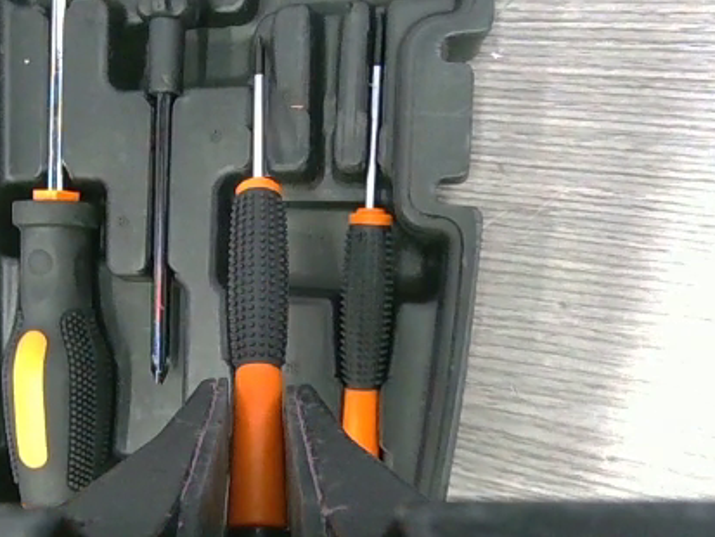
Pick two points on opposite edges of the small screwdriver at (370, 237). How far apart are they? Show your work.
Real span ≈ 1.1 cm
Edges: (347, 236), (392, 238)
Span in pixels = √((392 − 347)² + (238 − 236)²) = 45 px
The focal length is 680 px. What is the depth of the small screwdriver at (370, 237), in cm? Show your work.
Distance from the camera = focal length × real span / span in pixels = 680 × 1.1 / 45 = 16.6 cm
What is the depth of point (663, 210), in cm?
17.4
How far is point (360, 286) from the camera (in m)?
0.173
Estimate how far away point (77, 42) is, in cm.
19.4
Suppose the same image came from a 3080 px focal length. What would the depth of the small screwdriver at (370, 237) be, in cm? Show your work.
Distance from the camera = focal length × real span / span in pixels = 3080 × 1.1 / 45 = 75.3 cm
